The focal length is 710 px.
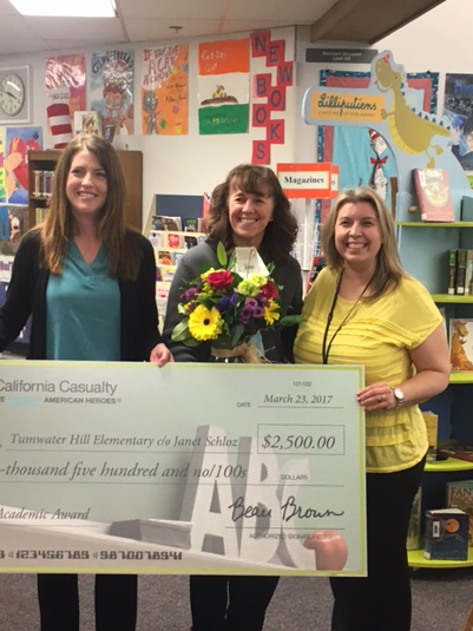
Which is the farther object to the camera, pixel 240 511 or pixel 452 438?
pixel 452 438

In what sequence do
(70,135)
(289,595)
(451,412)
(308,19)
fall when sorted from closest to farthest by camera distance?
(289,595)
(451,412)
(308,19)
(70,135)

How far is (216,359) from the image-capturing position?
6.50 ft

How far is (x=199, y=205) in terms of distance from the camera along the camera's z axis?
4.98 meters

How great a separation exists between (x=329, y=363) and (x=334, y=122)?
1345mm

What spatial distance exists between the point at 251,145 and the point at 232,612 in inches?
131

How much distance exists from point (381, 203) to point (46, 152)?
390 centimetres

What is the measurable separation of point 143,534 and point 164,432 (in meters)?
0.27

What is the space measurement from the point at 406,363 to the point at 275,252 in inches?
19.7

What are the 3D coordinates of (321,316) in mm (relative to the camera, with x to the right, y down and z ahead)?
(243, 4, 2033)

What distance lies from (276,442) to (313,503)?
18cm

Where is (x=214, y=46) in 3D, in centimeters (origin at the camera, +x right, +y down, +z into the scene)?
(-15, -182, 484)

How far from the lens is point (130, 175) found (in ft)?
17.0

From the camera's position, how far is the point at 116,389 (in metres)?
1.86

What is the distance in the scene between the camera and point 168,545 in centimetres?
180

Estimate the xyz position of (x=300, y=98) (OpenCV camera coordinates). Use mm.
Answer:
(398, -1358, 4475)

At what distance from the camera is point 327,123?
9.60 feet

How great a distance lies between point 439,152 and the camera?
10.2 feet

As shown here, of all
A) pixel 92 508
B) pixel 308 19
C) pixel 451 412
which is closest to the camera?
pixel 92 508

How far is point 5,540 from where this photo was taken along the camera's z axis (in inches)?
70.0

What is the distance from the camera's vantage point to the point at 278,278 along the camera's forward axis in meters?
2.09

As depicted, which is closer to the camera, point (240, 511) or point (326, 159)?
point (240, 511)

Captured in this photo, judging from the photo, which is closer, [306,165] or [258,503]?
[258,503]
